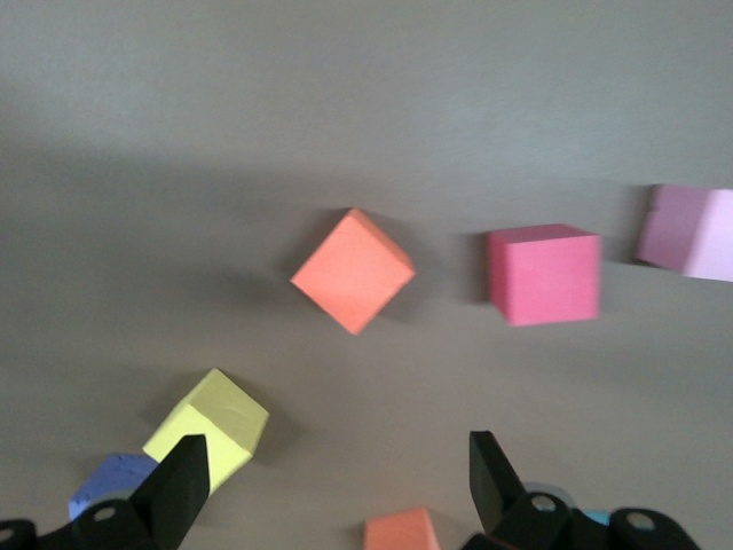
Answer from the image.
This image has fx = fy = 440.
Question: Which of the purple block at (688,229) or the yellow block at (218,411) leaves more empty space between itself and the bottom of the image? Return JSON.
Answer: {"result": "the purple block"}

Question: Using top-left origin pixel coordinates, which of the yellow block at (218,411) or the purple block at (688,229) has the maximum vertical coordinate? Return JSON.
Answer: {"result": "the yellow block"}

Question: If one arm comes in from the left edge of the photo and another from the right, which arm is farther from the pink cube at (543,266), left or right? Return JSON.
Answer: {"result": "left"}

Question: If a cloth is pulled across the picture starting from the right edge, which gets covered first: the pink cube at (543,266) or the purple block at (688,229)? Return JSON.
Answer: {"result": "the purple block"}

Question: Relative to the gripper, which way, right or left in the camera view, is the purple block at (688,229)'s sideways misalignment? Return JSON.
Answer: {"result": "right"}

Question: If a tag for the gripper must sit beside it facing away from the yellow block at (218,411), should it go on the gripper's left or right side? Return JSON.
Answer: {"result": "right"}

